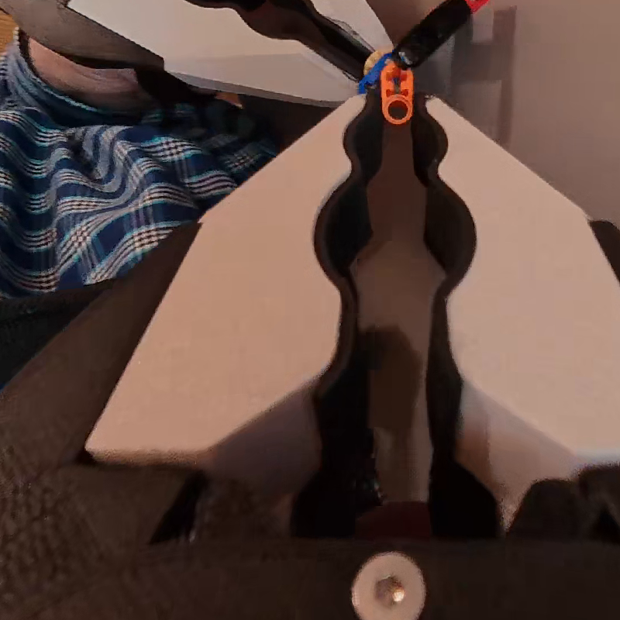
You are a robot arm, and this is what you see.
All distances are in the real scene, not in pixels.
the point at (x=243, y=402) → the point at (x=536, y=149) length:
9.6 cm
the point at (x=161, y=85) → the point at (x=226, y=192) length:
8.0 cm
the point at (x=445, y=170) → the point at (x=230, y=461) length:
5.7 cm
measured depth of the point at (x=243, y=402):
7.4 cm
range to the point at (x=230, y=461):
7.1 cm
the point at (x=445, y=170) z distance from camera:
10.1 cm
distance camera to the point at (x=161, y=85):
27.5 cm
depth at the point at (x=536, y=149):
13.4 cm
